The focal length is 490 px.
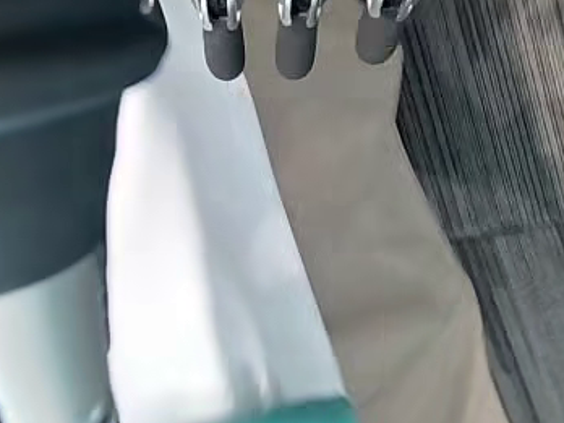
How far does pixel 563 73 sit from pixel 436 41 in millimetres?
153

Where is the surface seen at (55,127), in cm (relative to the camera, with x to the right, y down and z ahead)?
(-2.6, -1.0, 5.4)

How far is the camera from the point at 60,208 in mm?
60

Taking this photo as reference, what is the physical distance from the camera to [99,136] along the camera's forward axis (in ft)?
0.200

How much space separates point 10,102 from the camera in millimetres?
48

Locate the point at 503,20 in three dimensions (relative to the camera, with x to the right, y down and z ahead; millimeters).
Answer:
(270, -234, 598)

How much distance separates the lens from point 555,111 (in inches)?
24.04

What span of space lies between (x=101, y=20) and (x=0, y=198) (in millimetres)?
23

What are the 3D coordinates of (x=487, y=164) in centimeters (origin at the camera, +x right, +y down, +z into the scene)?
(26.7, -6.2, 64.6)

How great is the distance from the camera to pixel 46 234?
60 mm

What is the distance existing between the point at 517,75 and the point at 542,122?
0.067 meters

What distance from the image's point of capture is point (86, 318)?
70 millimetres

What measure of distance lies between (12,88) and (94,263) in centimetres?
2.9

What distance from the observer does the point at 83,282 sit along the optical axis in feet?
0.223

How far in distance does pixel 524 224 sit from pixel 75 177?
685 millimetres

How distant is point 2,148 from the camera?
0.170ft

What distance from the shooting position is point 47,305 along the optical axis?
6.4 centimetres
